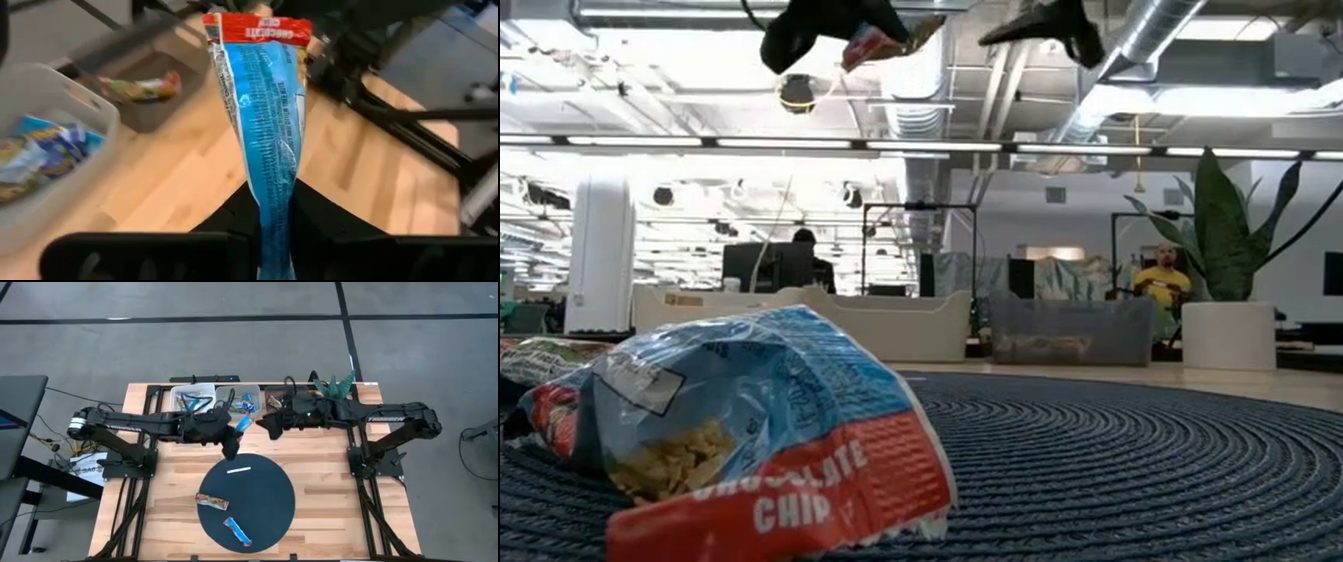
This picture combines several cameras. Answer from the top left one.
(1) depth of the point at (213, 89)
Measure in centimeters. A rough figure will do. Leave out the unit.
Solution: 50
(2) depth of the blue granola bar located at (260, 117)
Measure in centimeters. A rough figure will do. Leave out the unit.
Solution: 8
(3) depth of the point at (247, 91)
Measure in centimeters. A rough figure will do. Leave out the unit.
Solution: 8
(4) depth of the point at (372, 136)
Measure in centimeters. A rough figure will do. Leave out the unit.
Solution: 56
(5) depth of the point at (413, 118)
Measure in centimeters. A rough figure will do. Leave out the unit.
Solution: 53
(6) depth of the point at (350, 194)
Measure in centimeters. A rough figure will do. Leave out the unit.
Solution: 45
